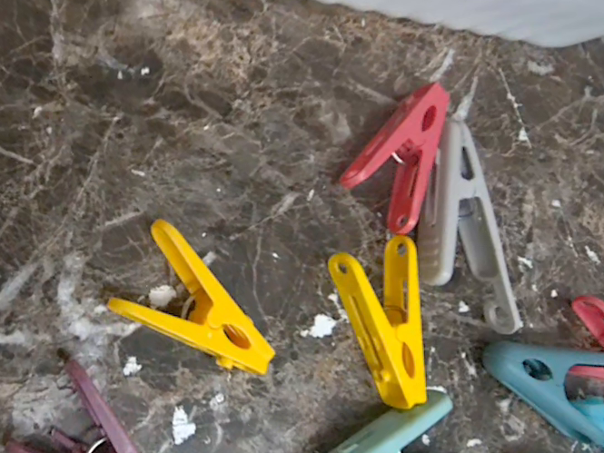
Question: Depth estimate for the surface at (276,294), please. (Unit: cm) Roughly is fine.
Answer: The camera is 22 centimetres from the surface at (276,294).

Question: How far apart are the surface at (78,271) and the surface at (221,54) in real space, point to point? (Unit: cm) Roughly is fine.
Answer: My estimate is 9 centimetres.

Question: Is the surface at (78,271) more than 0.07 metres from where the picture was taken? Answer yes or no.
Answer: Yes.

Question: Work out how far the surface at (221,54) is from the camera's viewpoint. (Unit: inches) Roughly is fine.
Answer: It's roughly 8 inches from the lens.

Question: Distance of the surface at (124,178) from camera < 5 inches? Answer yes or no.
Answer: No.

